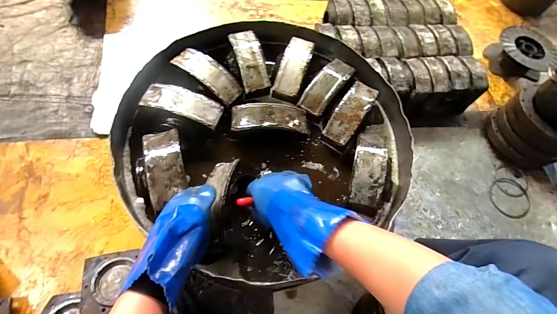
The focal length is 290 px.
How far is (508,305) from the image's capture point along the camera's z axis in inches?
8.24

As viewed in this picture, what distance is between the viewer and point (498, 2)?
149.6 cm

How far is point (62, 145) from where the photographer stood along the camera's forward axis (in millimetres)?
967

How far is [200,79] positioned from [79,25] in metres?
1.030

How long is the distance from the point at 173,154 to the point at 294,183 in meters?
0.229

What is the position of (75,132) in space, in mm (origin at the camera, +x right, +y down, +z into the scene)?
(-703, -86, 997)

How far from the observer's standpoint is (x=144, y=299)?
0.309m

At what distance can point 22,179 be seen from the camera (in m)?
0.922

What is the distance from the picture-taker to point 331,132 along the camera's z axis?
0.602 meters

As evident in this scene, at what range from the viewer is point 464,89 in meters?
1.014

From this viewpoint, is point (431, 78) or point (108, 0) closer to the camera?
point (431, 78)

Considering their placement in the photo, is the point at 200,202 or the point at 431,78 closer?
the point at 200,202

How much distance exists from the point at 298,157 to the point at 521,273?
391 millimetres

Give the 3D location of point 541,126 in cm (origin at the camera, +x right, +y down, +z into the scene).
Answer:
(80.8, -9.3, 88.6)

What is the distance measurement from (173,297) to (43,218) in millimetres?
798

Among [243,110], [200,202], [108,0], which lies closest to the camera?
[200,202]

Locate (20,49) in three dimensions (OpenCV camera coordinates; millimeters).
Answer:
(-1026, -429, 1147)

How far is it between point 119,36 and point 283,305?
3.940ft

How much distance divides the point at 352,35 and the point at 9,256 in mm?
1293

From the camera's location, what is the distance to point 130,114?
0.594 metres

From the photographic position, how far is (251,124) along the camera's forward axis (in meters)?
0.585

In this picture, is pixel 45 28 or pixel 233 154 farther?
pixel 45 28

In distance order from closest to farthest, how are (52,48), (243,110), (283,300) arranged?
(243,110) < (283,300) < (52,48)
